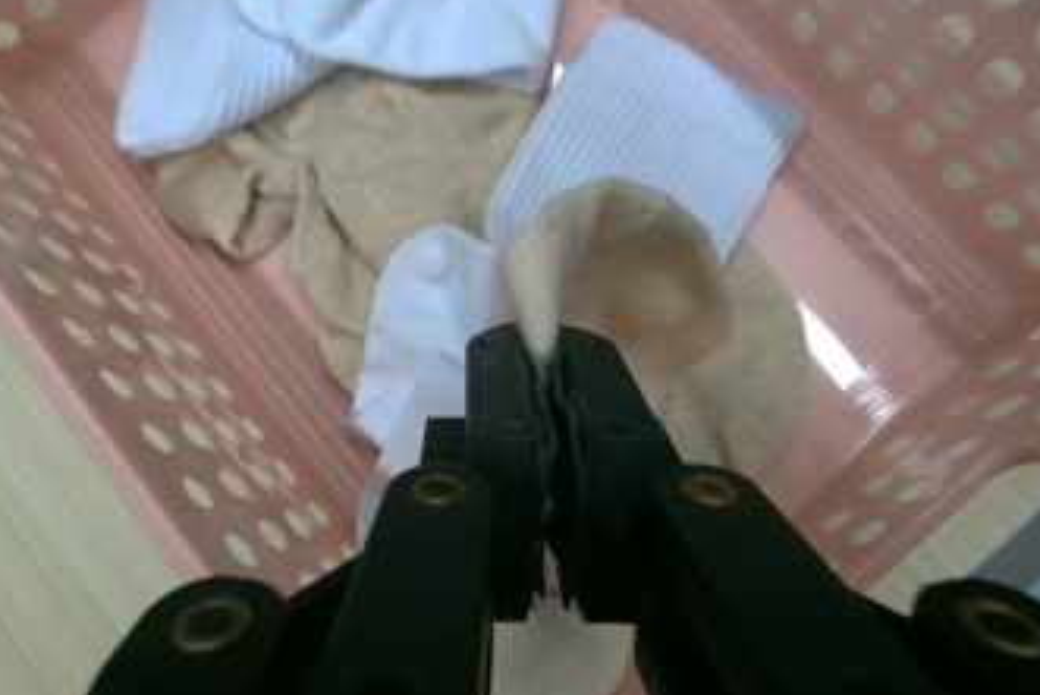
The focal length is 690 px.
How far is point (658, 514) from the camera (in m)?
0.07
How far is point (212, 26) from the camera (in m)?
0.21
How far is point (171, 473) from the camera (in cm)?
13.9
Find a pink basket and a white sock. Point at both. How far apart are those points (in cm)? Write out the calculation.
Pink basket: pixel (947, 234), depth: about 20.0 cm
White sock: pixel (215, 70), depth: about 20.8 cm
Offset in the image plane: about 22.4 cm
Depth offset = 20.8 - 20.0 = 0.8 cm
Distance = sqrt(offset in the image plane^2 + depth offset^2) = sqrt(22.4^2 + 0.8^2) = 22.4 cm
